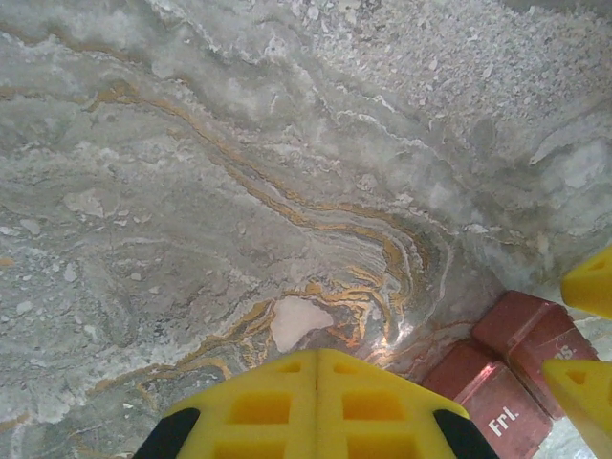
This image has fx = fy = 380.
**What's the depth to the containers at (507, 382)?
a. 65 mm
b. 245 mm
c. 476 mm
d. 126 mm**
d.

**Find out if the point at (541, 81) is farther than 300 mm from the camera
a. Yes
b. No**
b.

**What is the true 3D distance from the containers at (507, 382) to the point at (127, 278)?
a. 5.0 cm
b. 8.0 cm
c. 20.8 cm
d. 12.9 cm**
d.

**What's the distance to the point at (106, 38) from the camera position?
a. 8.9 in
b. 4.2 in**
b.

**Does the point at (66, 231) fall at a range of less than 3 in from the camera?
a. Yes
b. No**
b.

